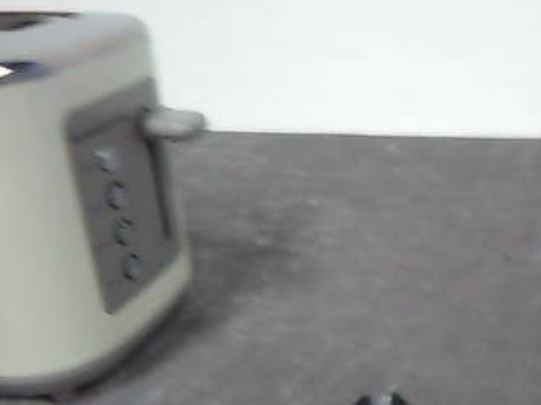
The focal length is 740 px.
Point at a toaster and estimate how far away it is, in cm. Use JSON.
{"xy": [15, 252], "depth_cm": 35.0}
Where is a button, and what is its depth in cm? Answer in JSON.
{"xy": [133, 265], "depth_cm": 40.6}
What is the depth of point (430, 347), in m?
0.430
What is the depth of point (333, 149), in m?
0.760
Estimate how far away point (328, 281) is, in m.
0.508
